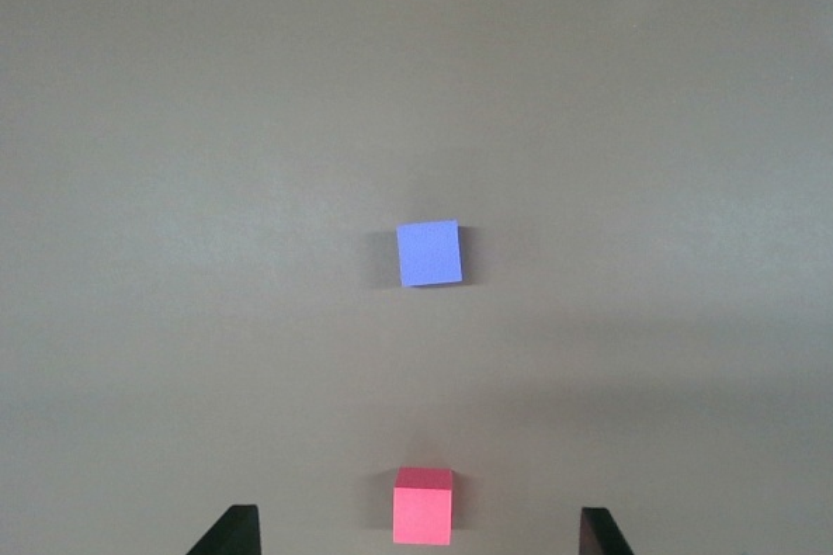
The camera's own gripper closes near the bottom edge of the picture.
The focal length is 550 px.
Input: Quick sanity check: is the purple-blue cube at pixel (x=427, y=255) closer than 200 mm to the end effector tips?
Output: no
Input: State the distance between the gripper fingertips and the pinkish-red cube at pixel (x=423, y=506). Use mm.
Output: 423 mm
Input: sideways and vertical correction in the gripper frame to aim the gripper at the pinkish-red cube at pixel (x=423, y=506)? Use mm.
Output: 22 mm left / 154 mm down
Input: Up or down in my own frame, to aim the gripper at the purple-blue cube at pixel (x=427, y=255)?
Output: up
